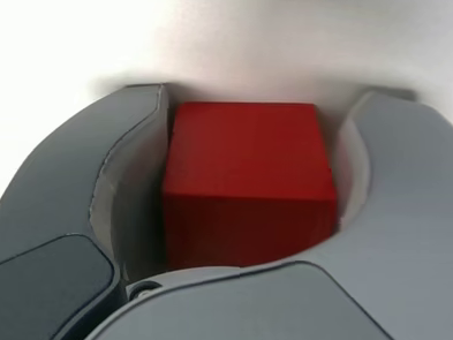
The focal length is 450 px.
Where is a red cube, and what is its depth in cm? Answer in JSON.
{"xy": [249, 189], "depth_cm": 10.4}
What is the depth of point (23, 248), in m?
0.074
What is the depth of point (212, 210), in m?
0.106
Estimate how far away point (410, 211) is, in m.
0.070
